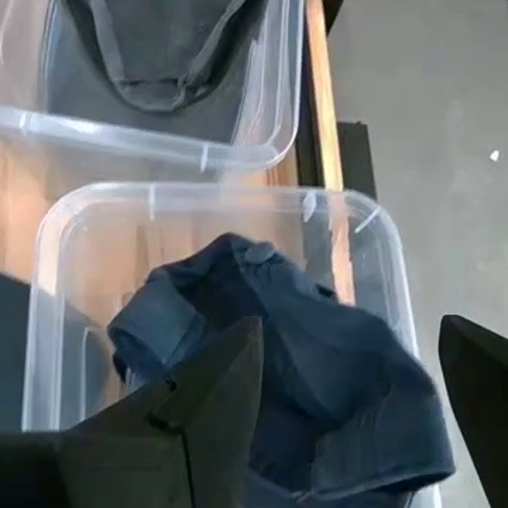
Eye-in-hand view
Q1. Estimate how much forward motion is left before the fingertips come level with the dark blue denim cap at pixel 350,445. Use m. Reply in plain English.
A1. Around 0.069 m to go.

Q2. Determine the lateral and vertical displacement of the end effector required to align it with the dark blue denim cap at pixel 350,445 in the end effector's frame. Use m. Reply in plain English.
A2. Shift 0.006 m to the right and 0.099 m down.

